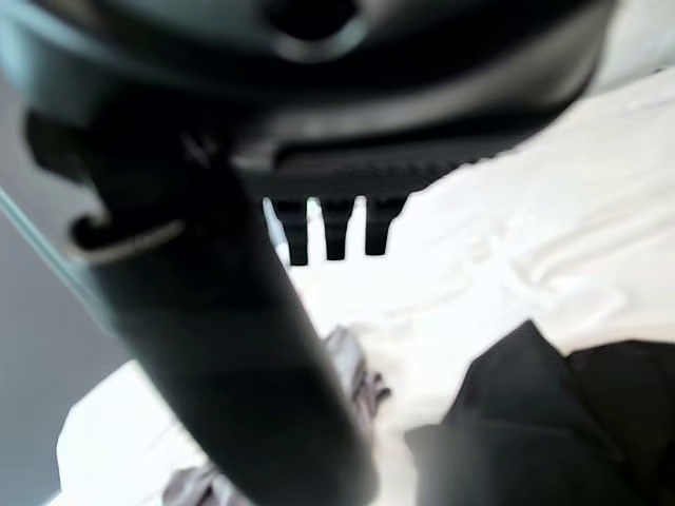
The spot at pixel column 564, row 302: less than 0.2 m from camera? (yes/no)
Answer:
no
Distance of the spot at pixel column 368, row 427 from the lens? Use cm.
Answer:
31.5
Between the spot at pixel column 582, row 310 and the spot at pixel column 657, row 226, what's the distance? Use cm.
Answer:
16.1
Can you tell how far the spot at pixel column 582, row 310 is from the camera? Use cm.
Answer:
31.1
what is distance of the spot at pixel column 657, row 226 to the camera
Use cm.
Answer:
36.0
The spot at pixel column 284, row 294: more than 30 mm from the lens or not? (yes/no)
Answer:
yes
